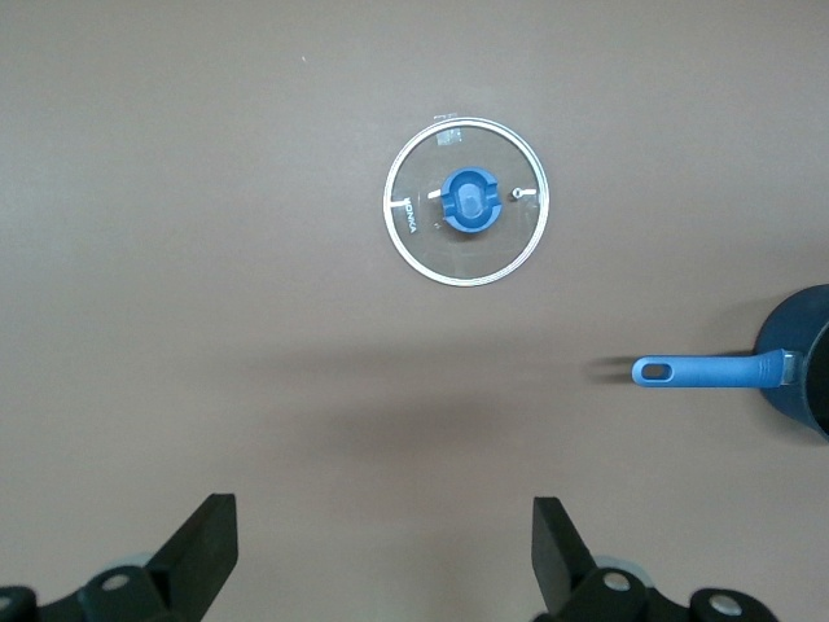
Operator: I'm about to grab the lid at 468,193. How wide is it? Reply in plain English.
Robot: 17.2 centimeters, roughly.
